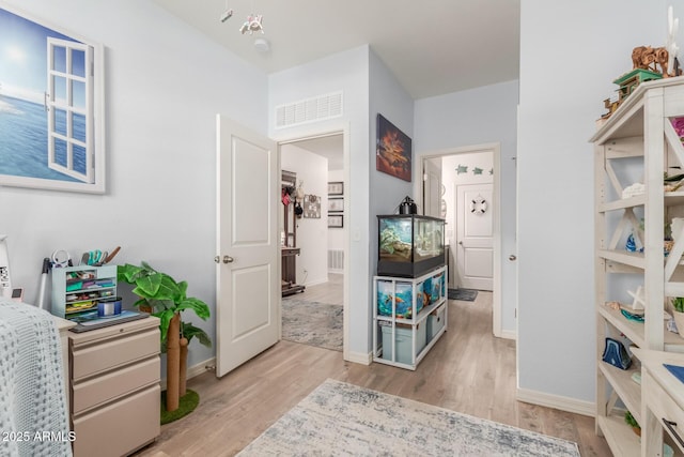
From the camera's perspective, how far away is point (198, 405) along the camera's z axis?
80.1 inches

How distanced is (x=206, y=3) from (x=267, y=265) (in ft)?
6.72

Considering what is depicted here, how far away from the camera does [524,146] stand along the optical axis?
2.07 m

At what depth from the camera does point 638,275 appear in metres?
1.73

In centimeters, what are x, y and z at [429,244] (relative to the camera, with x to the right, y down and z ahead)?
(83, 15, 300)

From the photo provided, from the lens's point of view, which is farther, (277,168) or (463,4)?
(277,168)

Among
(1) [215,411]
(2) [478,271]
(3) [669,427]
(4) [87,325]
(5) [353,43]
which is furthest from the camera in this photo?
(2) [478,271]

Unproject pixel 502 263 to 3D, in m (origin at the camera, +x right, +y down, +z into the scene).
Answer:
(1.71, 0.37, 3.35)

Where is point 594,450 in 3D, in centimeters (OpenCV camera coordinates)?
(130, 114, 163)

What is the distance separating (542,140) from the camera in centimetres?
202

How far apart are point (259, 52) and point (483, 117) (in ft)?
7.85

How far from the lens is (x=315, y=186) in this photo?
6398mm

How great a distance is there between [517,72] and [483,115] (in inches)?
19.1

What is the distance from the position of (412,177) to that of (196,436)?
309 centimetres

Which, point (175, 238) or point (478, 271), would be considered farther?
point (478, 271)

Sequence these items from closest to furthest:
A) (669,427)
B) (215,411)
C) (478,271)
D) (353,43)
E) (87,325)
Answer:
(669,427) < (87,325) < (215,411) < (353,43) < (478,271)

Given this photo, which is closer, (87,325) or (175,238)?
(87,325)

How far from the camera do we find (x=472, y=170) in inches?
229

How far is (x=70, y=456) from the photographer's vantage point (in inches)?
29.5

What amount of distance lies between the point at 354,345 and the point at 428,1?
268 centimetres

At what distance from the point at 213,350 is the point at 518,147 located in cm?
277

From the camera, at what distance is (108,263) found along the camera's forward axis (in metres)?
1.84

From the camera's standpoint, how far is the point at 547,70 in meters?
2.01
